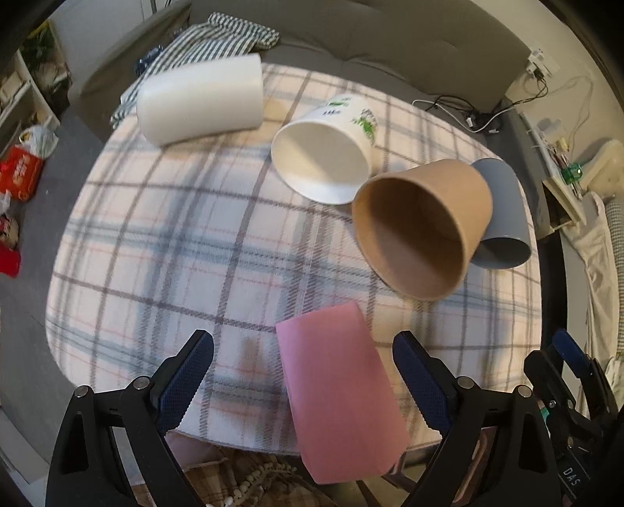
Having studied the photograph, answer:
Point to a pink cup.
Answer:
(339, 394)

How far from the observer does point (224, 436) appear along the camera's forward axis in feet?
0.43

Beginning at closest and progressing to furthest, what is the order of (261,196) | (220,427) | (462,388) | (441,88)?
(462,388), (220,427), (261,196), (441,88)

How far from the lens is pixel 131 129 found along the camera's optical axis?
172 mm

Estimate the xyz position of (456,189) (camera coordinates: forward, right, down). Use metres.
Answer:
(0.113, 0.089, -0.045)

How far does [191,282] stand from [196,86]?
14.5 centimetres

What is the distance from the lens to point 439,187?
108 millimetres

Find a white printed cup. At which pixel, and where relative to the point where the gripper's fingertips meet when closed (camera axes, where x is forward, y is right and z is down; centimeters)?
[328,148], offset (0.9, 1.6, -11.0)

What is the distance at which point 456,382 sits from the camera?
0.07m

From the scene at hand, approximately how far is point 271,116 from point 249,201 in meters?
0.10

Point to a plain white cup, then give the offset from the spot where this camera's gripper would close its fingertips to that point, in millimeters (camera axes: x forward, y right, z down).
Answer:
[203, 105], offset (7, -74, -155)

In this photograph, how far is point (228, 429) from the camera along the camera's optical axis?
0.439 ft

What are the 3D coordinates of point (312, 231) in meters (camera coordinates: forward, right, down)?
(0.179, 0.007, -0.027)

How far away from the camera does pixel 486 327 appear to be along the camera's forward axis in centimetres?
18.8

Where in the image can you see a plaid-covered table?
(156,242)

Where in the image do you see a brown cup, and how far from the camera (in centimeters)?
[421,230], 19.5 centimeters

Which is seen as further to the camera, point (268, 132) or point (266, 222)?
point (268, 132)

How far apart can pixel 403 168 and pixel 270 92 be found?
163 millimetres

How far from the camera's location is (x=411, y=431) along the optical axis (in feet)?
0.50

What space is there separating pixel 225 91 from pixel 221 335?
0.17m

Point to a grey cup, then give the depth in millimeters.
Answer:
(503, 211), 151 millimeters

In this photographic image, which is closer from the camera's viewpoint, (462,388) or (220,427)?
(462,388)

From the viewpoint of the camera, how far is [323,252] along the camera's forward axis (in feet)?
0.58
